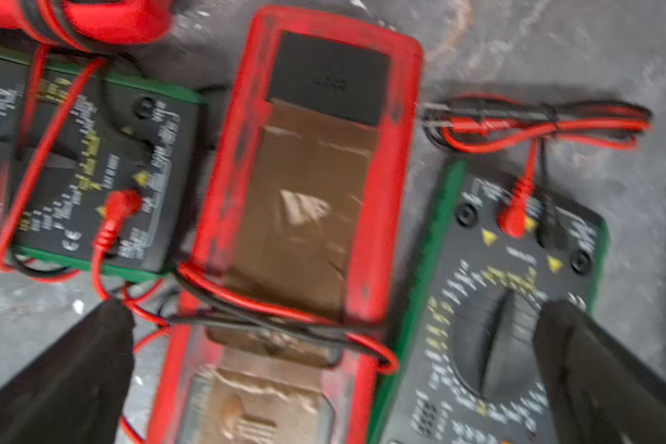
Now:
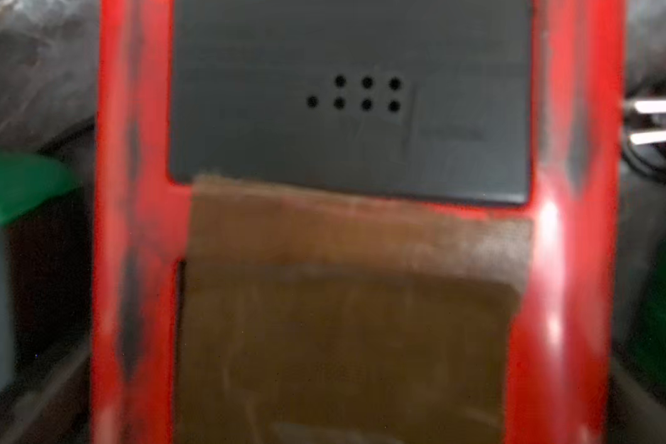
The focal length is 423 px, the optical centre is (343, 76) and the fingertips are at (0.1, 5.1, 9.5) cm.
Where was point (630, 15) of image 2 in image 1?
[427, 78]
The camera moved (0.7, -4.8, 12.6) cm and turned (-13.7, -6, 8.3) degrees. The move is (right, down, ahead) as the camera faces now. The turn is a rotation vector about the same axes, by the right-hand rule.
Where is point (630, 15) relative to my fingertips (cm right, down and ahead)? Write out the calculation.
Same point in image 1: (427, 78)
Lens distortion: small
Without the rotation = (427, 78) rotated by (13.7, 6, -8.3) degrees = (470, -43)
Parallax in x = 470 − 630 = -160 px
Pixels from centre = 470 − 343 = 127 px
Depth = (focal length × move right − pixels from centre × move ahead) ÷ parallax = (423 × 0.7 − 127 × 12.6) ÷ (-160) = (296.1 − 1600.2) ÷ (-160) = -1304.1 ÷ (-160) = 8.2 cm
Right of the camera = (x − centre x) × depth ÷ focal length = (630 − 343) × 8.2 ÷ 423 = 5.6 cm
Down from the camera = (y − centre y) × depth ÷ focal length = (15 − 76) × 8.2 ÷ 423 = -1.2 cm
Offset = (right, down, depth) − fingertips = (5.6, -1.2, 8.2) − (0.1, 5.1, 9.5) = (5.5, -6.3, -1.3) cm
Between the fingers? no
